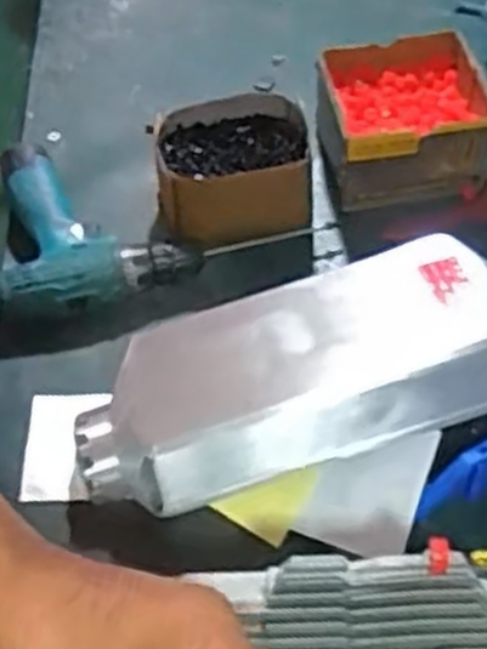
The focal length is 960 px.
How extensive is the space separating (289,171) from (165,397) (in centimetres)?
26.0

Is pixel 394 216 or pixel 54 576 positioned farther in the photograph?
pixel 394 216

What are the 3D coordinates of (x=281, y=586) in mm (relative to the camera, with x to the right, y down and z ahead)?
(21, 143, 555)

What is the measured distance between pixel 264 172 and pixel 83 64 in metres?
0.358

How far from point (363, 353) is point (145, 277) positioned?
0.245m

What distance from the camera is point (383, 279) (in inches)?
29.98

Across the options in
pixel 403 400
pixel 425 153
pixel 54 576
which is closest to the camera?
pixel 54 576

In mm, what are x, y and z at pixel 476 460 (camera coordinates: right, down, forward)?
(168, 95, 709)

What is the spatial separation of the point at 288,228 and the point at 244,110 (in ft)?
0.420

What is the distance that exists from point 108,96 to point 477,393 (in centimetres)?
56.7

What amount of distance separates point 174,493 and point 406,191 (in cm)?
38.8

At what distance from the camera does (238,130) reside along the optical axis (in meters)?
0.925

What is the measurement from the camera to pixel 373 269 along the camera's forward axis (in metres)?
0.770

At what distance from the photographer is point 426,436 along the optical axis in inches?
28.36

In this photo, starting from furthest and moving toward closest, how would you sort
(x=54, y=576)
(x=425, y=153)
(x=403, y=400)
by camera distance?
1. (x=425, y=153)
2. (x=403, y=400)
3. (x=54, y=576)

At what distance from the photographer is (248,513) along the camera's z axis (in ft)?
2.469

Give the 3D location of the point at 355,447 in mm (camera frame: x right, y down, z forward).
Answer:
(83, 88, 729)

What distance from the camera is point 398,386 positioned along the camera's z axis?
0.698m

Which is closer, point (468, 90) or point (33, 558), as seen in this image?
point (33, 558)

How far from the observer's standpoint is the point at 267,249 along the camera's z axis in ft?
2.970

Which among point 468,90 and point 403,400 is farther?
point 468,90

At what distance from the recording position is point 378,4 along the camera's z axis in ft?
3.876

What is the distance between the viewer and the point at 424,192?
92.9cm
